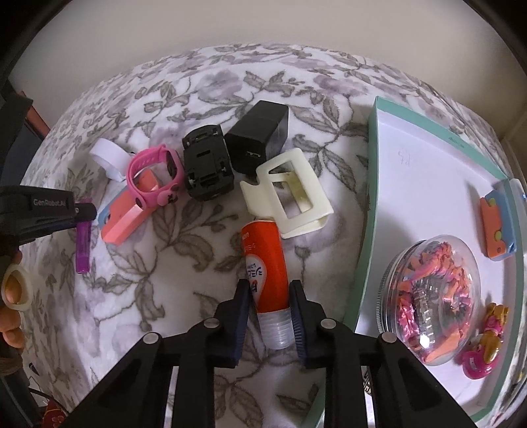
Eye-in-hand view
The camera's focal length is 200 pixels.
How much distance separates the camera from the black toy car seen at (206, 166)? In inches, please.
Roughly 5 in.
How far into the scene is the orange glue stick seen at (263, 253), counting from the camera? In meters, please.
I'd estimate 0.11 m.
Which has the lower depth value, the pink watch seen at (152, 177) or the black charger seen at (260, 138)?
The black charger.
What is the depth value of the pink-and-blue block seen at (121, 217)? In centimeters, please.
I'd say 13 cm.
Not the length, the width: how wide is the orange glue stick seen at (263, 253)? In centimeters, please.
Just about 2 cm.
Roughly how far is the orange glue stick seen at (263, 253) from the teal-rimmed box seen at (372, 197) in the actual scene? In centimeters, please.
That's roughly 8 cm.
